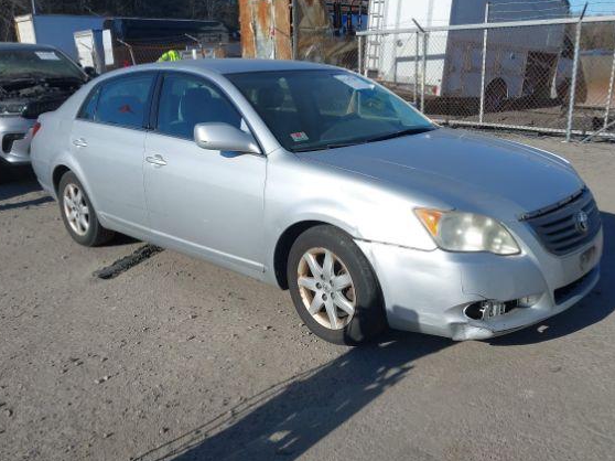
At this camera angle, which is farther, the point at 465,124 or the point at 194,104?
the point at 465,124

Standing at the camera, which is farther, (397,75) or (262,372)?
(397,75)

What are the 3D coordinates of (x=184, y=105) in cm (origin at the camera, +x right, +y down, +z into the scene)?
(-89, -90, 443)

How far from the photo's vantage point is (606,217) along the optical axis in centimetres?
571

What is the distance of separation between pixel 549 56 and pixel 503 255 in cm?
1377

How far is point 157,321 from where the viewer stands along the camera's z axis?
412cm

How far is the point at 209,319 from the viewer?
409 cm

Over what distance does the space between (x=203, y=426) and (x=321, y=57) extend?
12.5m

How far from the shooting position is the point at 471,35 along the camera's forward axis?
12.9 m

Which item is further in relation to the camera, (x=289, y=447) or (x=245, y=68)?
(x=245, y=68)

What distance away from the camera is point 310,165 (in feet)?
11.8

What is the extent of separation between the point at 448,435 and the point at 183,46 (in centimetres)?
2388

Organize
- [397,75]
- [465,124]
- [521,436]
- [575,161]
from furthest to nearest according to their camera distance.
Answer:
[397,75] > [465,124] > [575,161] > [521,436]

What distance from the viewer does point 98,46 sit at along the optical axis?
22266mm

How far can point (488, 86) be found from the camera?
13521 millimetres

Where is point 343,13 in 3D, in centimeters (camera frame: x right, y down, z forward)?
(88, -530, 1493)

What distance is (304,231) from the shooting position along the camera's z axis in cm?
364

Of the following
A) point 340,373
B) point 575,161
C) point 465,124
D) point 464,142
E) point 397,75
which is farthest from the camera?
point 397,75

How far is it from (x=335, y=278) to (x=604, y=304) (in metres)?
1.84

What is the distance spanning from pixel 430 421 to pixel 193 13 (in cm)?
4808

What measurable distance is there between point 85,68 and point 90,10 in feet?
117

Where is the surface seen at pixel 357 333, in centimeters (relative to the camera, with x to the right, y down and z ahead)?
(28, 58, 341)

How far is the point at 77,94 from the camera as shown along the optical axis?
557 cm
